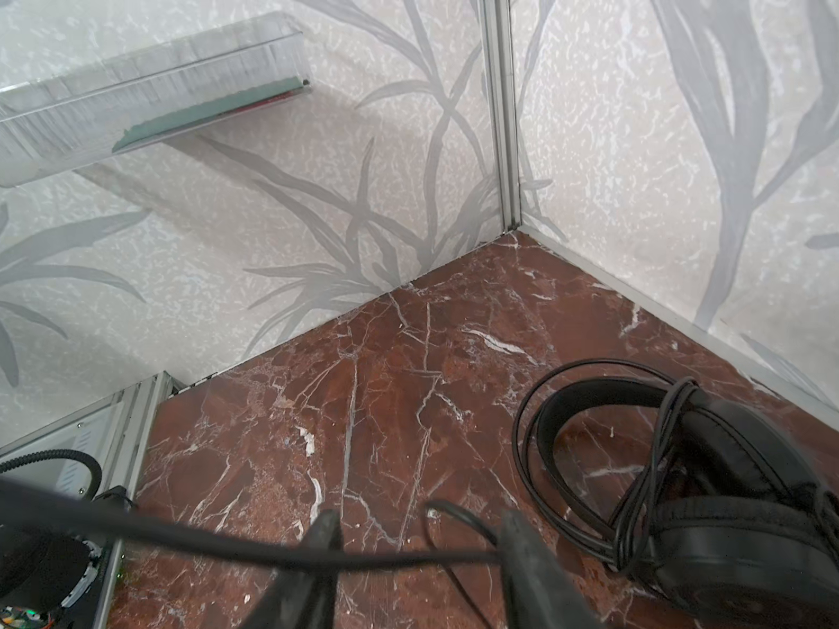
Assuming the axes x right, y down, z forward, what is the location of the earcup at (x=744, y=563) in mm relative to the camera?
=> (190, 131, 206)
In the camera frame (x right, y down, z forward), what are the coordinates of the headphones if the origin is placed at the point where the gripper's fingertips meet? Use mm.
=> (189, 68, 124)
